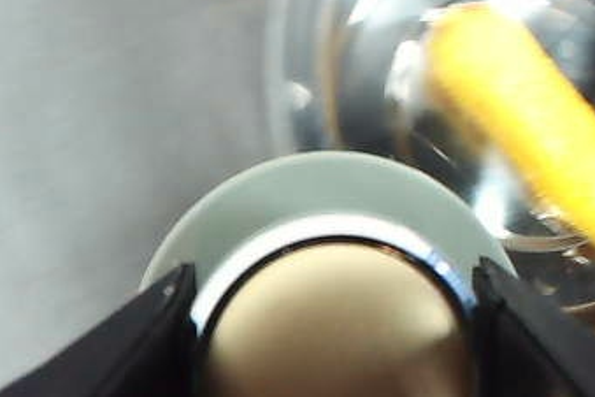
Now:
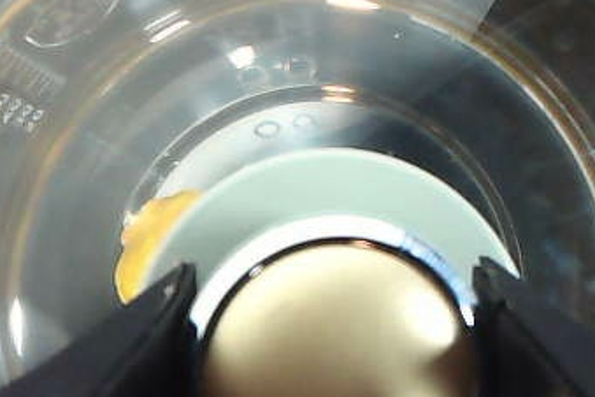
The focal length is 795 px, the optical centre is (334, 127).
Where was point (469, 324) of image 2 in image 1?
moved
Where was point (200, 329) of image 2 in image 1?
moved
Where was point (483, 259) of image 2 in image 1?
on the gripper
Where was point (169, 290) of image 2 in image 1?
on the gripper
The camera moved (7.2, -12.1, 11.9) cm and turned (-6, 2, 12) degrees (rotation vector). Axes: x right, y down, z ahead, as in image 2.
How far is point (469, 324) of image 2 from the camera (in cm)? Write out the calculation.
Match in image 1: it moved, so can't triangulate
Depth ≈ 10.9 cm
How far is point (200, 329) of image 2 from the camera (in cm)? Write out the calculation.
Match in image 1: it moved, so can't triangulate
Depth ≈ 10.8 cm
